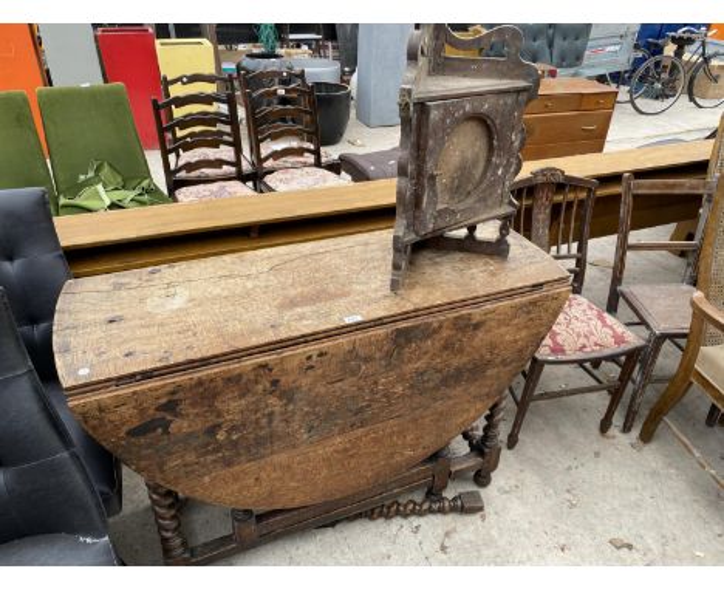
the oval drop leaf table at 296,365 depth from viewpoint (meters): 1.748
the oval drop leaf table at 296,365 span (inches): 50.3
